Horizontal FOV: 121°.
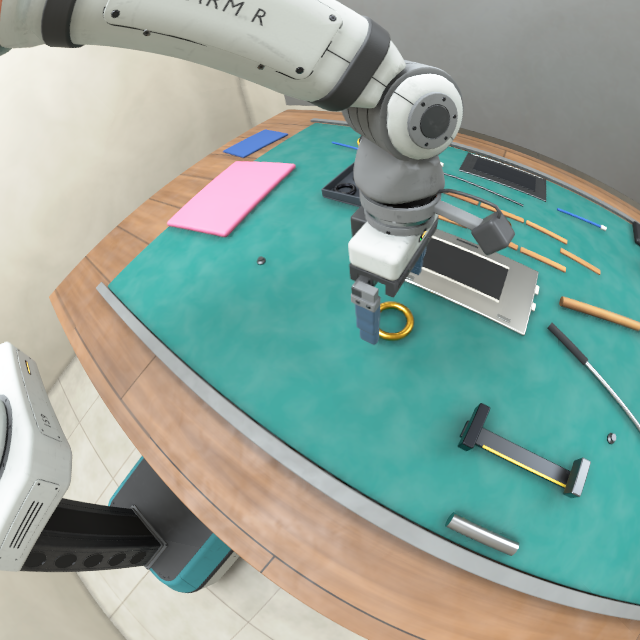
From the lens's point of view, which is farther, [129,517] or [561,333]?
[129,517]

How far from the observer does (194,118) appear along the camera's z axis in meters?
1.459

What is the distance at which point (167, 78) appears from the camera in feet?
3.825

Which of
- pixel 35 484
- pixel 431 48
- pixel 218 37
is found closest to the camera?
pixel 218 37

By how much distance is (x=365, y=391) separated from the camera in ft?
1.170

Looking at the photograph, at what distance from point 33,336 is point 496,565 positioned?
202.3 cm

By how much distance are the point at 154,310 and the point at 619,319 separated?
79.9 cm

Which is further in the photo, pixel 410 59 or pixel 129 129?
pixel 129 129

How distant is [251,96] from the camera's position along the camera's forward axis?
1.615 m

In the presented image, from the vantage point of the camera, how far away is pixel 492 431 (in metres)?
0.301

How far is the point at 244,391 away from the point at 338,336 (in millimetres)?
144

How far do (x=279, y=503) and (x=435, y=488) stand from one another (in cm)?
17.6

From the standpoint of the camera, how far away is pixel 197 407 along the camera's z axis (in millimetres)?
383

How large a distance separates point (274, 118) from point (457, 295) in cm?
100.6

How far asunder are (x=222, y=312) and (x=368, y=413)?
268mm

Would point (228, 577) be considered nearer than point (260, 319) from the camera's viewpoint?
No

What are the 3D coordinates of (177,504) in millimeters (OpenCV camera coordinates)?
(-421, 545, 713)

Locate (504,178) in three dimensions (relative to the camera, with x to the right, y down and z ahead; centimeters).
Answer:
(42.9, -32.9, 56.2)

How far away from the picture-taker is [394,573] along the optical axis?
0.239 metres

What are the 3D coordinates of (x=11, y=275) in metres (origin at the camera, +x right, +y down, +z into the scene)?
(-1.541, -0.222, 0.943)

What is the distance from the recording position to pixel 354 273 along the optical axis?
272mm

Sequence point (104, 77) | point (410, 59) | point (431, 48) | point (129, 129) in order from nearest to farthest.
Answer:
point (431, 48) → point (410, 59) → point (104, 77) → point (129, 129)

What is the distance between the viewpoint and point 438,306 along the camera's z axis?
0.408 meters
